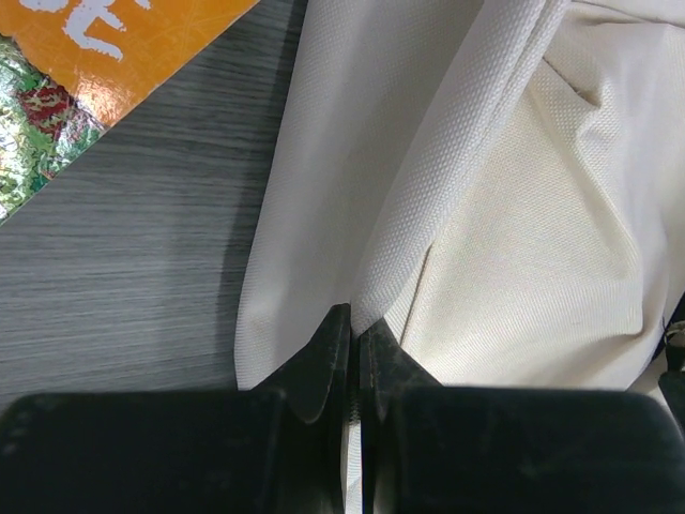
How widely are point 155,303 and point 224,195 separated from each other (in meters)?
0.051

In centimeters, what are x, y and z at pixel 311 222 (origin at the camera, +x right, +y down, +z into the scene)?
(-1.1, -1.2, 16.3)

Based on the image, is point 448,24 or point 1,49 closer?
point 1,49

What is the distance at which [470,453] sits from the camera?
3.1 centimetres

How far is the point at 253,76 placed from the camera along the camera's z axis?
5.59 inches

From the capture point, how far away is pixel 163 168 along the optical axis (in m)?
0.148

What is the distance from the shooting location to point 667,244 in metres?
0.222

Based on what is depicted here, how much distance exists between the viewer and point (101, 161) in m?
0.140

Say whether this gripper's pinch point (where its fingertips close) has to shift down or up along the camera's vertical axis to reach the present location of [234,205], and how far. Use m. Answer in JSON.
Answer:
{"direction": "up", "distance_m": 0.037}

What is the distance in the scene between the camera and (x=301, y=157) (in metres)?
0.154

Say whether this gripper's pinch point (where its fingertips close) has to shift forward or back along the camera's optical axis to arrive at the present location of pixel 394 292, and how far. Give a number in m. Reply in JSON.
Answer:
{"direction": "back", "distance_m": 0.022}

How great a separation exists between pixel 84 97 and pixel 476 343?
0.180 m

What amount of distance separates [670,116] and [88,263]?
0.230m

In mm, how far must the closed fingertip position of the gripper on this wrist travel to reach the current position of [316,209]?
39

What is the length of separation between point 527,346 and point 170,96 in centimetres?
18.7

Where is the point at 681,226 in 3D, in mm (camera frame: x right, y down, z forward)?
(167, -15, 219)

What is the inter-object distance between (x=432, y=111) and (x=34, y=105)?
0.091 meters

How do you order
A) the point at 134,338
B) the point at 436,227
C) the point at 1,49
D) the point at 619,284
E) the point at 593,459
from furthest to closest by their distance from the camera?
1. the point at 619,284
2. the point at 134,338
3. the point at 436,227
4. the point at 1,49
5. the point at 593,459

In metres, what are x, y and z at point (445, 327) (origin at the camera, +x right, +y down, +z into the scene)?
(0.047, 0.032, 0.207)

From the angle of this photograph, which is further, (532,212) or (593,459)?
(532,212)

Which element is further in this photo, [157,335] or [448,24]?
[157,335]

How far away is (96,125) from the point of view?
0.351 feet

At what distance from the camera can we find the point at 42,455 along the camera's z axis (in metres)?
0.032

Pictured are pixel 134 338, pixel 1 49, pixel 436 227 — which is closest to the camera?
pixel 1 49

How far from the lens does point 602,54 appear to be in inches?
6.27

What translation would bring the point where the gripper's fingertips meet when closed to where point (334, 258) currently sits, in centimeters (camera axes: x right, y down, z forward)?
(-0.6, -1.8, 1.4)

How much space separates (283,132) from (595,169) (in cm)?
11.8
